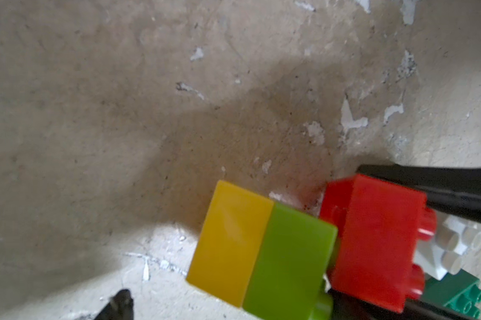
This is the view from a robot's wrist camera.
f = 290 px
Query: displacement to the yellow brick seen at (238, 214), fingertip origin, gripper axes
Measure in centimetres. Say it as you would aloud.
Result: right zero centimetres / up three centimetres / forward one centimetre
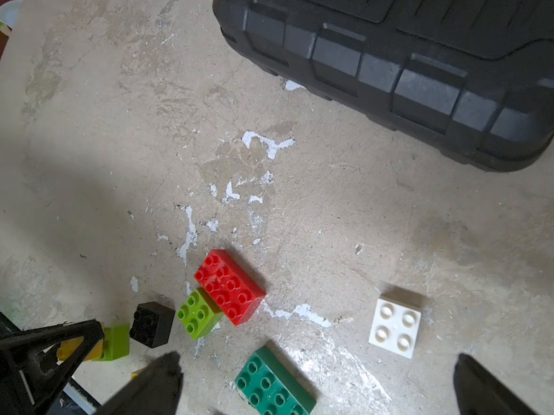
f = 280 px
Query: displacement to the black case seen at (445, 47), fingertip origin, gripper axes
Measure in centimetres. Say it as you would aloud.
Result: right eight centimetres / up nine centimetres / forward thirteen centimetres
